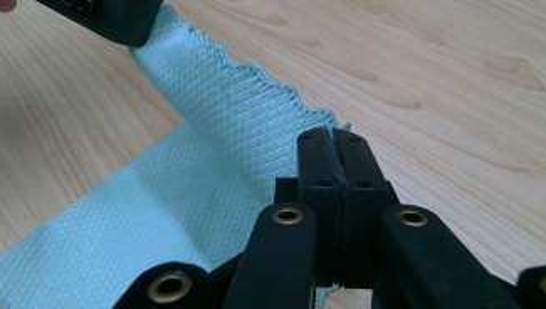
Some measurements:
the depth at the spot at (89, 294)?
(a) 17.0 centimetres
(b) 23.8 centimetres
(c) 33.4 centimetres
a

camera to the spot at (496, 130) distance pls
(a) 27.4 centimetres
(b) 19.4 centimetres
b

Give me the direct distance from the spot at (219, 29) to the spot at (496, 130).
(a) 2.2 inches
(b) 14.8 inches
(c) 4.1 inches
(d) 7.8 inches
d

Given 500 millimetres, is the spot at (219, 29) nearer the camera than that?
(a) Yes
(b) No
a

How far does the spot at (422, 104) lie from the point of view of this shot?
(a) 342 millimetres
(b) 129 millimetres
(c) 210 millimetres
c

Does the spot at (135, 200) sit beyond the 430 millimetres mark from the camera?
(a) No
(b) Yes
a

